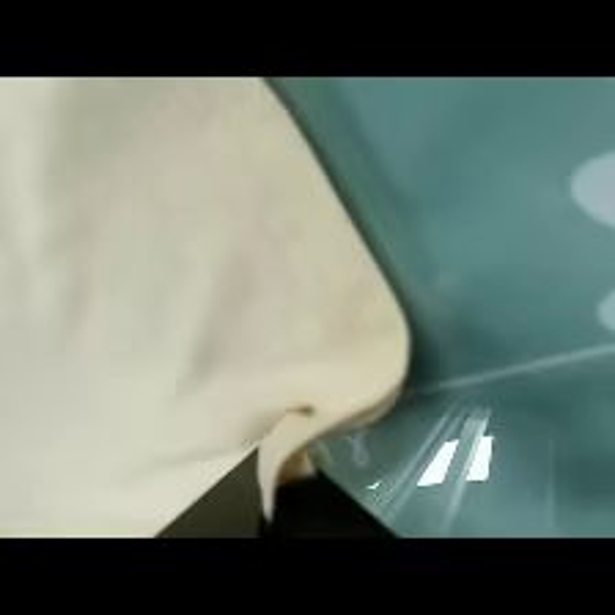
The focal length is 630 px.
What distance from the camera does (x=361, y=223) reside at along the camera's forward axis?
0.462 ft

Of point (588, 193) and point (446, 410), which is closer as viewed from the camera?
point (588, 193)

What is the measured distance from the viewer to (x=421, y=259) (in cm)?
13.7

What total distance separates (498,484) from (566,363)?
0.043 meters

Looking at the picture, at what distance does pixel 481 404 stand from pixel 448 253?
3.9 centimetres

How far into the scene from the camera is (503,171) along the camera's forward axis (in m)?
0.116

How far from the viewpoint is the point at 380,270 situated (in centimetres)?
14.3

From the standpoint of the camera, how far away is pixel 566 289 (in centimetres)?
12.1

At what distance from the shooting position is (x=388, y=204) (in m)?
0.134

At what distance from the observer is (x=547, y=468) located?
147 mm

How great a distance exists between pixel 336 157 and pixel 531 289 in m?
0.049

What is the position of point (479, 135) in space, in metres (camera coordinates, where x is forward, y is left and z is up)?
(0.116, -0.039, 0.038)

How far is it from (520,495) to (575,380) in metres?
0.039

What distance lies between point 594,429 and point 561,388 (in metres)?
0.011

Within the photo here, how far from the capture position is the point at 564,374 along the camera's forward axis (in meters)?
0.131

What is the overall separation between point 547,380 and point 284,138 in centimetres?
7.8

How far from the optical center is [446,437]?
161mm

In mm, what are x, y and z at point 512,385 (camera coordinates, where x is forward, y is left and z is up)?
(140, -55, -10)

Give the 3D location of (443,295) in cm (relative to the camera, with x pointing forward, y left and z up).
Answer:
(13.8, -3.9, 1.0)
